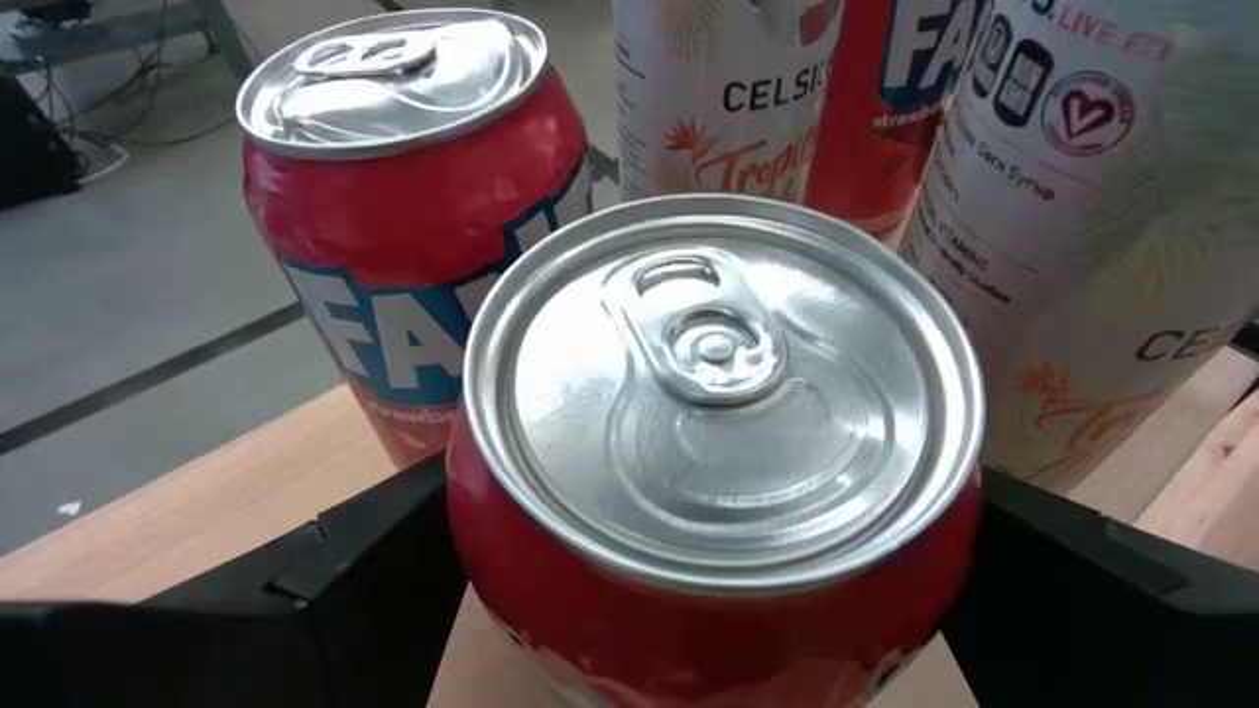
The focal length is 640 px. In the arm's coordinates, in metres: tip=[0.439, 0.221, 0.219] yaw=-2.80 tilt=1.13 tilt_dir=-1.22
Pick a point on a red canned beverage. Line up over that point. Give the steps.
Red canned beverage: at (717, 394)
Going straight down, the gripper lands at: (693, 470)
Gap right in the picture ≈ 0.000 m
Gap up in the picture ≈ -0.019 m (as if seen from straight overhead; perspective puts the point's pixel above the landing spot)
Picture right, in the arm's axes = (cos(yaw), sin(yaw)) = (cos(-2.80), sin(-2.80)) = (-0.942, -0.335)
Picture up, in the arm's axes = (-sin(yaw), cos(yaw)) = (0.335, -0.942)
Move = gap right * picture right + gap up * picture up = 0.000 * (-0.942, -0.335) + (-0.019) * (0.335, -0.942) = (-0.006, 0.018) m
New position = tip + move = (0.439, 0.221) + (-0.006, 0.018) = (0.433, 0.239) m
Length of the move = sqrt((-0.006)^2 + 0.018^2) = 0.019 m
Lined up before the move (within 0.02 m)? 0.019 < 0.02, so yes
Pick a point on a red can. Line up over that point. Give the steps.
Red can: at (396, 177)
Going straight down, the gripper lands at: (693, 470)
Gap right in the picture ≈ -0.048 m
Gap up in the picture ≈ 0.028 m
Picture right, in the arm's axes = (cos(yaw), sin(yaw)) = (cos(-2.80), sin(-2.80)) = (-0.942, -0.335)
Picture up, in the arm's axes = (-sin(yaw), cos(yaw)) = (0.335, -0.942)
Move = gap right * picture right + gap up * picture up = -0.048 * (-0.942, -0.335) + 0.028 * (0.335, -0.942) = (0.055, -0.010) m
New position = tip + move = (0.439, 0.221) + (0.055, -0.010) = (0.494, 0.211) m
Length of the move = sqrt(0.055^2 + (-0.010)^2) = 0.056 m
Lined up before the move (within 0.02 m)? 0.056 >= 0.02, so no
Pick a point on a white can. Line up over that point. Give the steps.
White can: at (726, 99)
Going straight down, the gripper lands at: (693, 470)
Gap right in the picture ≈ 0.011 m
Gap up in the picture ≈ 0.085 m
Picture right, in the arm's axes = (cos(yaw), sin(yaw)) = (cos(-2.80), sin(-2.80)) = (-0.942, -0.335)
Picture up, in the arm's axes = (-sin(yaw), cos(yaw)) = (0.335, -0.942)
Move = gap right * picture right + gap up * picture up = 0.011 * (-0.942, -0.335) + 0.085 * (0.335, -0.942) = (0.018, -0.084) m
New position = tip + move = (0.439, 0.221) + (0.018, -0.084) = (0.457, 0.137) m
Length of the move = sqrt(0.018^2 + (-0.084)^2) = 0.086 m
Lined up before the move (within 0.02 m)? 0.086 >= 0.02, so no
